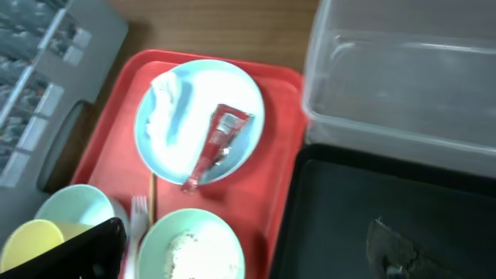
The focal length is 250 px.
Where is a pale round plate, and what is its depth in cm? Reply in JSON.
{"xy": [218, 84], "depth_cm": 37.3}
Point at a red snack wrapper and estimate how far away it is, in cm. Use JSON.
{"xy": [229, 118], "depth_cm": 34.0}
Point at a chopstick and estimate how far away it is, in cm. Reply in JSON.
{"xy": [152, 196], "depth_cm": 34.1}
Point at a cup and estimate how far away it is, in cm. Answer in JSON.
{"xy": [42, 233], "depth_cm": 26.7}
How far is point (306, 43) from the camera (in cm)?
37.7
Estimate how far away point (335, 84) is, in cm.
34.1
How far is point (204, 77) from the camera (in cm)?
37.7
